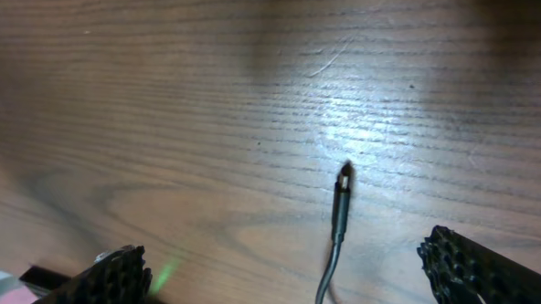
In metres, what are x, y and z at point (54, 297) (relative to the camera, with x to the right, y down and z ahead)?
(-0.047, 0.031, 0.064)

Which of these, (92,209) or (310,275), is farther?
(92,209)

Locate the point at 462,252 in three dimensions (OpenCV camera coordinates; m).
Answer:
(0.050, 0.026, 0.076)

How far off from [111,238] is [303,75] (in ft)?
0.810

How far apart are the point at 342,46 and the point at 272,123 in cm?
4.7

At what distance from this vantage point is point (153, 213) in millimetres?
222

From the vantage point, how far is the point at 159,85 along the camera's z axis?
0.492 feet

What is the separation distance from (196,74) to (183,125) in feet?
0.109

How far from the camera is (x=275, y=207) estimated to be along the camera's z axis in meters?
0.172

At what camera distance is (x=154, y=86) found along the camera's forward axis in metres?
0.151

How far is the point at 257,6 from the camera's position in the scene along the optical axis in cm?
11.2

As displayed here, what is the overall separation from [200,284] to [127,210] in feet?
0.304

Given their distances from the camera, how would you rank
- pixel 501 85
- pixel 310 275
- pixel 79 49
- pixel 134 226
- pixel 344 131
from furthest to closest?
pixel 134 226, pixel 310 275, pixel 79 49, pixel 344 131, pixel 501 85

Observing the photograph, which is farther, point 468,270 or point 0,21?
point 0,21

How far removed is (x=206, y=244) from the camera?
0.726ft

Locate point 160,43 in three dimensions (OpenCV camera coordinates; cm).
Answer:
(-5.0, -5.0, 13.6)

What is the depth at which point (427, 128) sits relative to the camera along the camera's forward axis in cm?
11.5

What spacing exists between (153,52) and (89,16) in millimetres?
36

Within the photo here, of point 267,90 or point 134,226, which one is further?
point 134,226

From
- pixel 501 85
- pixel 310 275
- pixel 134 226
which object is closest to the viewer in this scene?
pixel 501 85

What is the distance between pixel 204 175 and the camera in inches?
6.98

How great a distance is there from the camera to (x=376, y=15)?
100mm

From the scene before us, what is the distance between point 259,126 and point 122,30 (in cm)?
7.8
